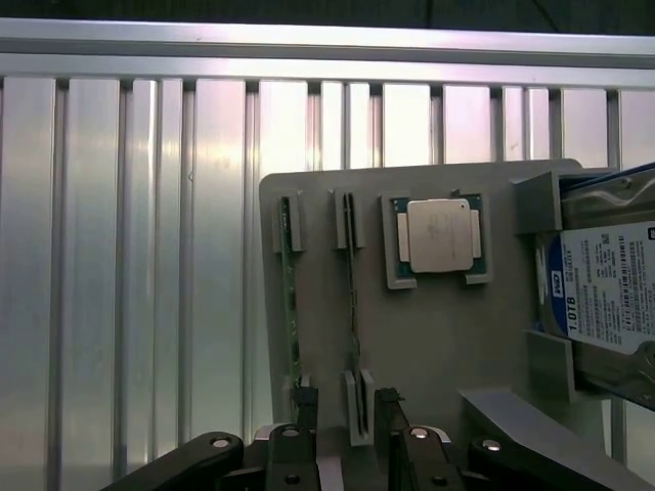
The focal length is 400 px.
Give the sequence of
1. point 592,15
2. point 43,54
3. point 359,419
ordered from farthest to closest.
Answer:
point 592,15 → point 43,54 → point 359,419

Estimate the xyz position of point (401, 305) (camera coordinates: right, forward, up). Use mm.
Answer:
(46, 247, -34)

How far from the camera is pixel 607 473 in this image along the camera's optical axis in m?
0.14

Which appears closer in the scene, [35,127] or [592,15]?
[35,127]

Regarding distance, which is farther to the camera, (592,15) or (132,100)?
(592,15)

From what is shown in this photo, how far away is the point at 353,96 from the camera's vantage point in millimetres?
258

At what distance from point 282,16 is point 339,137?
1.01 m

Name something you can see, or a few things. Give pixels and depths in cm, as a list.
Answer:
- blue-white label [603,296]: 19.2 cm
- grey holder [429,339]: 24.7 cm
- silver processor chip [439,235]: 23.7 cm

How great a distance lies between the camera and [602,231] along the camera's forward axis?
0.622 ft

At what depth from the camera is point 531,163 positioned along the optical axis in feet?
0.84

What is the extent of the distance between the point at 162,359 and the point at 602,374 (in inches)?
9.55

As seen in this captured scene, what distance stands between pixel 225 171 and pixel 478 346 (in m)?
0.19

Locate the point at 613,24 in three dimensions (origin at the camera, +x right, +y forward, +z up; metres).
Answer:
(0.826, 1.148, 0.652)

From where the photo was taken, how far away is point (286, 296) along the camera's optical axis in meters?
0.22

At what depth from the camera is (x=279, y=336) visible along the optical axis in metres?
0.24

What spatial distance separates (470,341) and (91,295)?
0.773 feet

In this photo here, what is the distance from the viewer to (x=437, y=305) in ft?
0.81

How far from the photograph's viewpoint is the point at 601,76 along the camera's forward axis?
0.27 m
